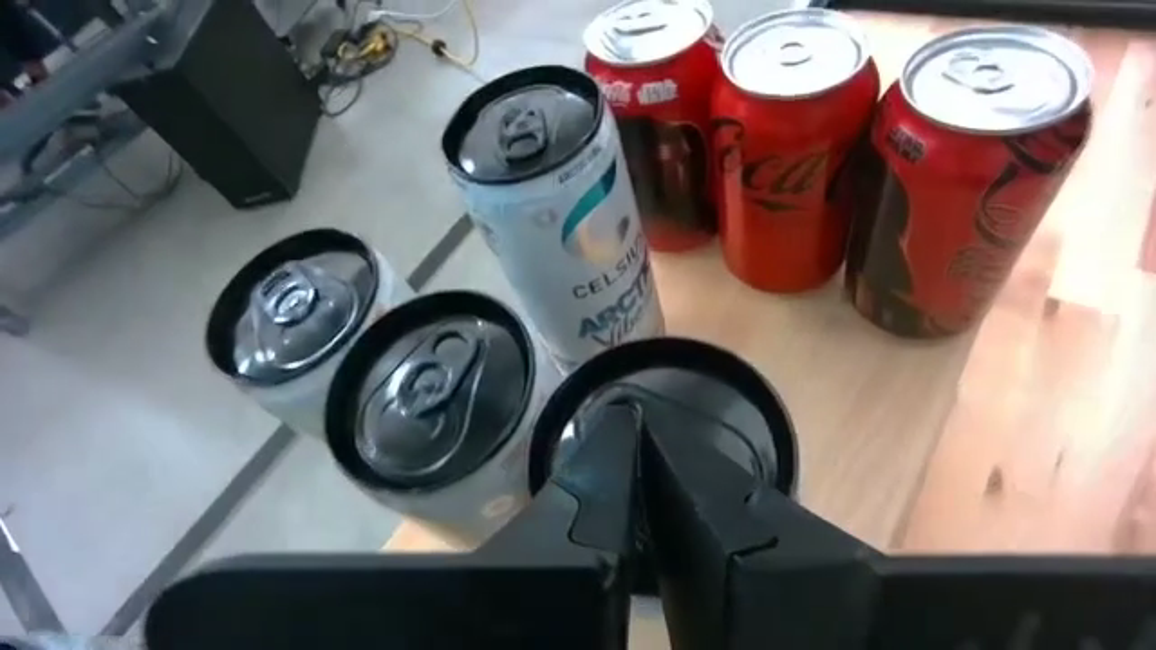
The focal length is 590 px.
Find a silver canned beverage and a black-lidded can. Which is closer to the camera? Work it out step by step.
Silver canned beverage: pixel (531, 147), depth ~ 17.5 cm
Black-lidded can: pixel (443, 380), depth ~ 13.8 cm
Comparison: 13.8 < 17.5
Closer to the camera: black-lidded can
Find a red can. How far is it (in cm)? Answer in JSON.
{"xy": [652, 37], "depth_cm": 24.2}
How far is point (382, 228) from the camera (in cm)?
192.9
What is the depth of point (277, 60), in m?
2.19
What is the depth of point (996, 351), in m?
0.41
